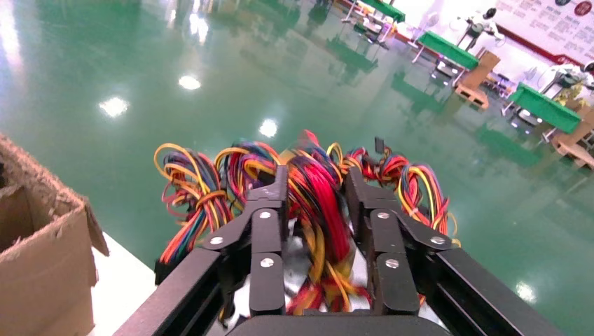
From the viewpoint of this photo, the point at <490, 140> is 3.644m away.
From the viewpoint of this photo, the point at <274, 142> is 2.045m away.
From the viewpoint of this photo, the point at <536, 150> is 3.962m away.
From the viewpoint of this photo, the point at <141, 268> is 0.546m away.
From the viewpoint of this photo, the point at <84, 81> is 1.777m away.
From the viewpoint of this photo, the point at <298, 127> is 2.283m away.
